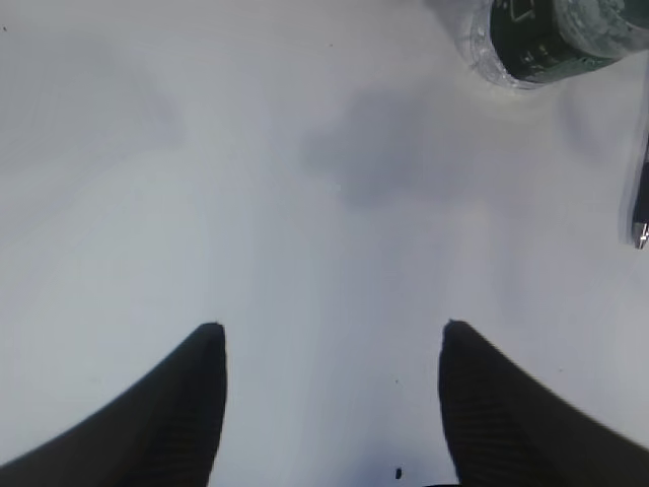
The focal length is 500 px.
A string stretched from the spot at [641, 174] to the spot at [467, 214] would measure 11.4 cm.
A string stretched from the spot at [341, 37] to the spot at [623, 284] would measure 22.7 cm.
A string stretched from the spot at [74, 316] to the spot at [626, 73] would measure 33.8 cm.
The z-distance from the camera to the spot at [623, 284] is 31.1 cm.
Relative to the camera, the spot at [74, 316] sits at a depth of 25.5 cm.
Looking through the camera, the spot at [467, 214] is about 28.9 cm away.
